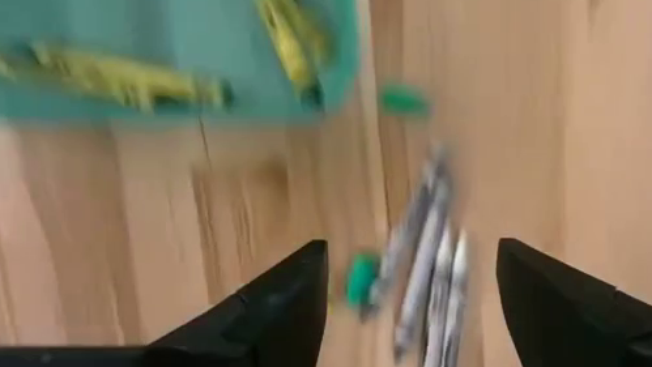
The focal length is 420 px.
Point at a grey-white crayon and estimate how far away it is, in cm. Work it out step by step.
Position in the image: (414, 303)
Opposite edges: (399, 359), (447, 181)
Size in pixels = sqrt((447 - 399)^2 + (359 - 181)^2) = 184 px
Actual size ≈ 9.0 cm
Depth = focal length * actual size / size in pixels = 420 * 9.0 / 184 = 20.5 cm
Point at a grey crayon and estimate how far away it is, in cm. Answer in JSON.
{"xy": [440, 284], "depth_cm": 20.5}
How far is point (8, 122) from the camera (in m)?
0.18
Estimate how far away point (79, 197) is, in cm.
18.9
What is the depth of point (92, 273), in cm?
19.2
